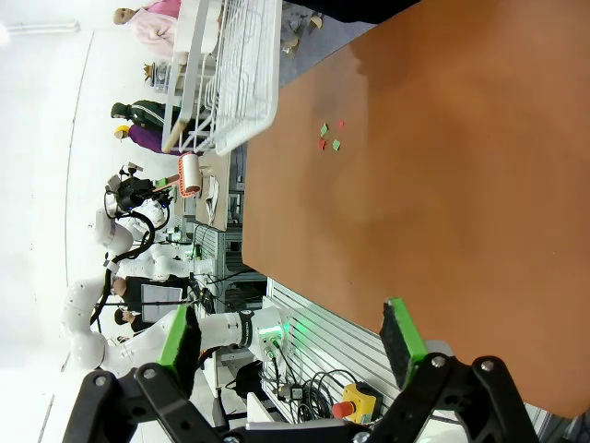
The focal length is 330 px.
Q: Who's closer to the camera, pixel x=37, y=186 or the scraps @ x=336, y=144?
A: scraps @ x=336, y=144
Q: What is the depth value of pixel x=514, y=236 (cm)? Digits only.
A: 35.0
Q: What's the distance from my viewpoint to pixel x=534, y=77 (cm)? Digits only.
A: 30.8
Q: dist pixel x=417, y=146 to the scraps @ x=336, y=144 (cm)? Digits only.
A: 24.3
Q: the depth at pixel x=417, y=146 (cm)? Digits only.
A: 50.4
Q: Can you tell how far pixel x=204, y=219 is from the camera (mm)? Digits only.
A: 2475
